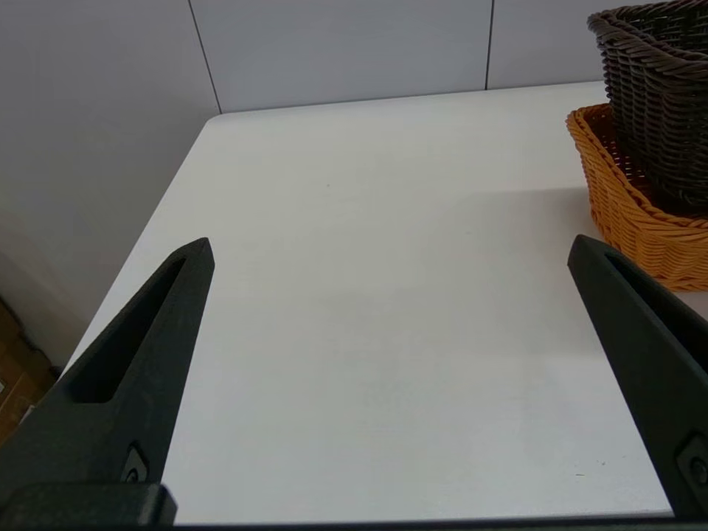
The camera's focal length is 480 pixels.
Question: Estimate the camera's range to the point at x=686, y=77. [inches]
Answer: Roughly 10.8 inches.

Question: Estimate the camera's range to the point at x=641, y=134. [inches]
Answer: Roughly 13.2 inches.

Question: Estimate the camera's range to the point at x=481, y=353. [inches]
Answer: Roughly 13.4 inches.

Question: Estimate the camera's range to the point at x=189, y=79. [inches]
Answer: Roughly 26.7 inches.

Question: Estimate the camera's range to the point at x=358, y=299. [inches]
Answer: Roughly 15.5 inches.

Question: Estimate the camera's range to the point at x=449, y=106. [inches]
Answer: Roughly 26.0 inches.

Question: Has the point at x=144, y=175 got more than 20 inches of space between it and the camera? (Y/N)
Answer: Y.

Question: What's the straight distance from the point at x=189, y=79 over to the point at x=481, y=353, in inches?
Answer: Roughly 22.5 inches.

